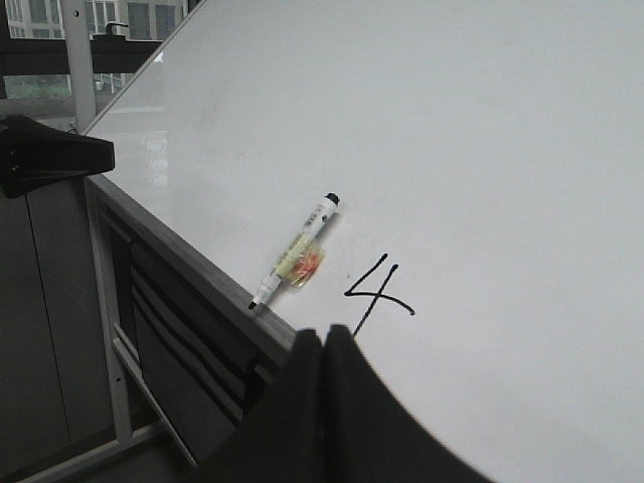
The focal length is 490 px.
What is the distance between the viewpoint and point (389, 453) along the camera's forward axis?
6.7 centimetres

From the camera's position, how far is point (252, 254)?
1.685ft

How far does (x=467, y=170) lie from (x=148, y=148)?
526 millimetres

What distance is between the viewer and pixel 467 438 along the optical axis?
0.315m

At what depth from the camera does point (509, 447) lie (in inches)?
11.77

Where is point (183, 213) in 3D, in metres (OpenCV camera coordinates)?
(-0.179, -0.022, 0.621)

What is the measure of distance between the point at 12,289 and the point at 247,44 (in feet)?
2.276

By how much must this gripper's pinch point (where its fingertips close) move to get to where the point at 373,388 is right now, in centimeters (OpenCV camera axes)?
(0.8, -0.5, -3.2)

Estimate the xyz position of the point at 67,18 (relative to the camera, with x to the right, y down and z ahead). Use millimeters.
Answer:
(-420, -346, 809)

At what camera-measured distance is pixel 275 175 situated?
563 mm

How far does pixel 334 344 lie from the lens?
10.3 centimetres

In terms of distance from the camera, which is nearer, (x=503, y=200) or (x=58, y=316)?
(x=503, y=200)

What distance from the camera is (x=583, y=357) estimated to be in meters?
0.302

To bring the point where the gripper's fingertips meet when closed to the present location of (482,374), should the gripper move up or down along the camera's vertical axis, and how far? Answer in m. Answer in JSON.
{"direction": "down", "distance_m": 0.063}

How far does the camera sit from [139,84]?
91.4 centimetres

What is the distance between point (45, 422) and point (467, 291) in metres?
1.162

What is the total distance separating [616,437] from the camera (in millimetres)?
274

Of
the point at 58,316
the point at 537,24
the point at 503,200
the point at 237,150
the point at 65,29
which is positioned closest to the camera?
the point at 503,200

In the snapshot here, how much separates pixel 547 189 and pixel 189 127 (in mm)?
525

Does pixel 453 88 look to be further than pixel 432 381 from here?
Yes

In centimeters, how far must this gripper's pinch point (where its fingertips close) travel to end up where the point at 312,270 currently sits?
33.6

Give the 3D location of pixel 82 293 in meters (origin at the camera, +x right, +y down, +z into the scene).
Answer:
(-0.541, 0.138, 1.100)

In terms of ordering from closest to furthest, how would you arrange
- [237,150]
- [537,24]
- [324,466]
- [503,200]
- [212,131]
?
[324,466] → [503,200] → [537,24] → [237,150] → [212,131]

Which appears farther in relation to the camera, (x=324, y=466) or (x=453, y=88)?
(x=453, y=88)

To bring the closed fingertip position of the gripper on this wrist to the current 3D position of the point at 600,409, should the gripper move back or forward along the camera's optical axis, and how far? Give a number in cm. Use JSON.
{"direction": "forward", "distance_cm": 16.7}

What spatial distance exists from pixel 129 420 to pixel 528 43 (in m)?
1.278

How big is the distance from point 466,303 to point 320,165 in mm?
236
